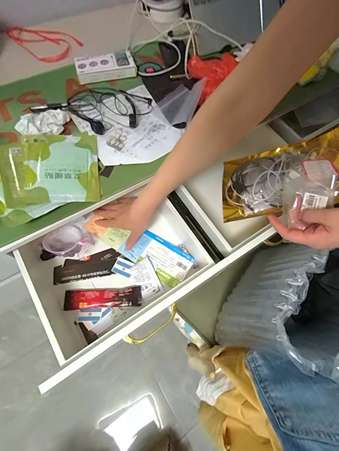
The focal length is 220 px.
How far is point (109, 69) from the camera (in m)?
0.527
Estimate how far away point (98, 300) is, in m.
0.436
